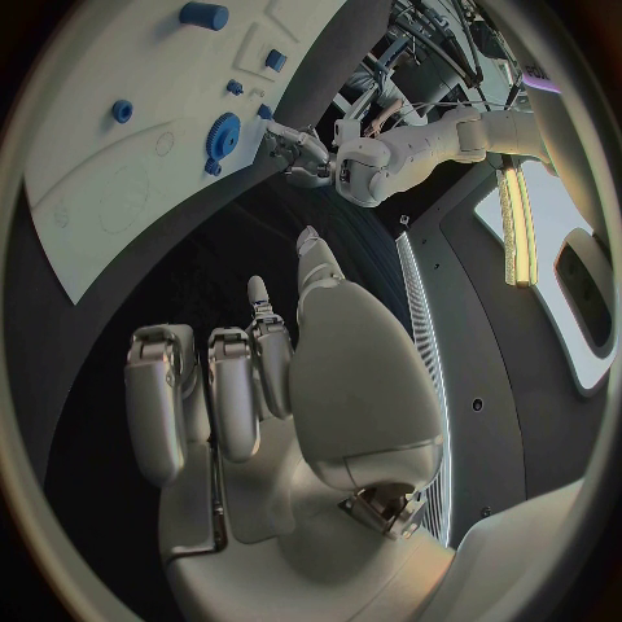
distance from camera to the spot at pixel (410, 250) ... 216.1 cm.
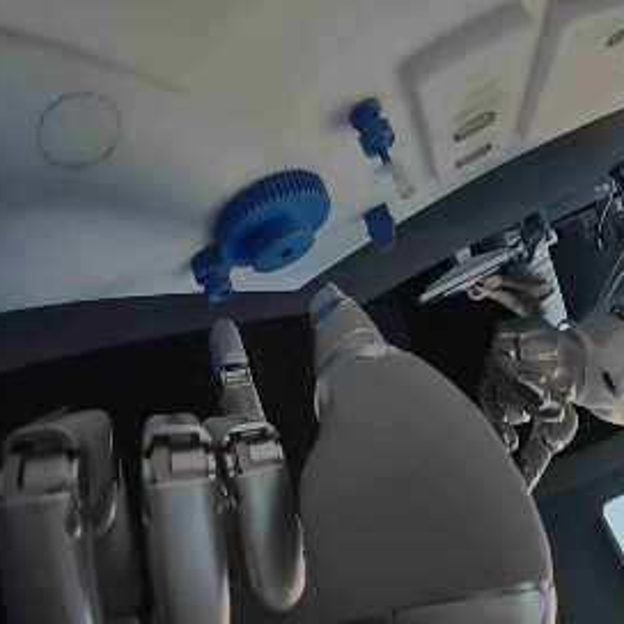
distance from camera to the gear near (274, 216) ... 13.9 cm.
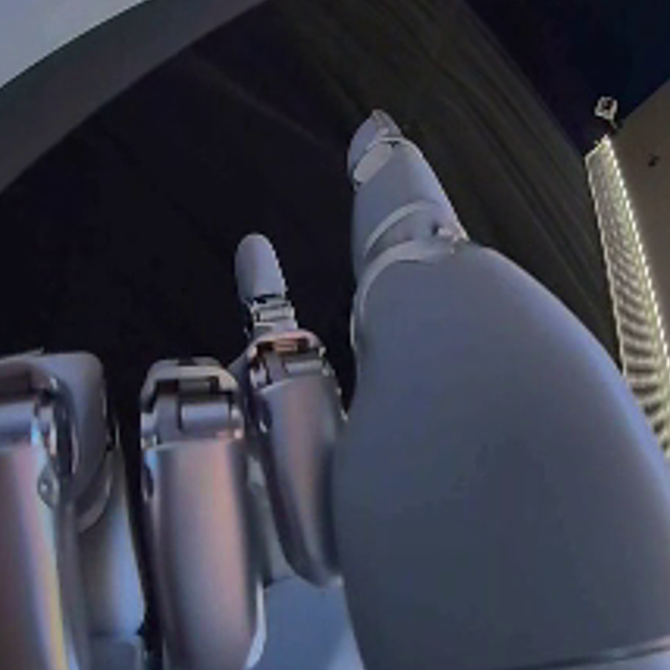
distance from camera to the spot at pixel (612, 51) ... 212.1 cm.
